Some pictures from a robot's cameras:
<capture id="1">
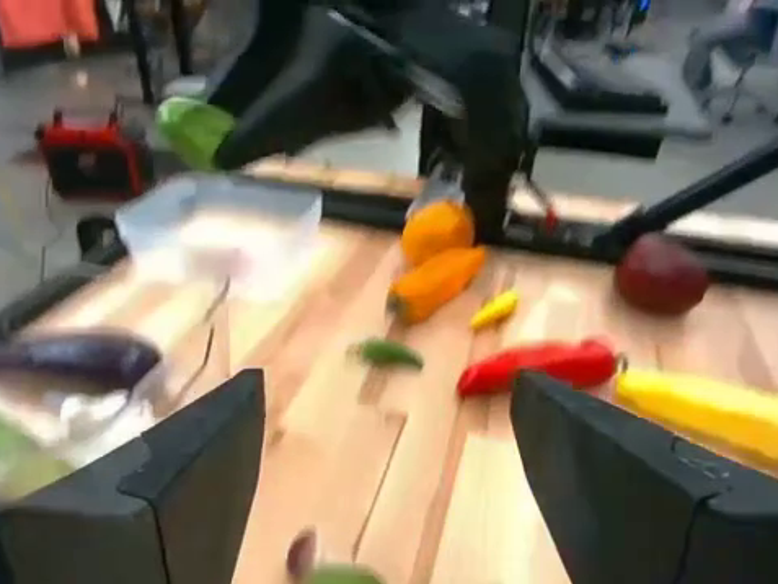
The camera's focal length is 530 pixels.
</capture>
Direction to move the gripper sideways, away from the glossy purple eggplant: right.
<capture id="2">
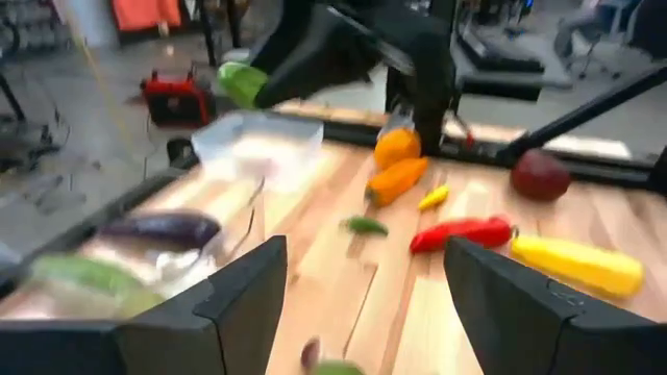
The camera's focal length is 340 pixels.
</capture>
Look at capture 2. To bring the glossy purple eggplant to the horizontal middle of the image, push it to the right.
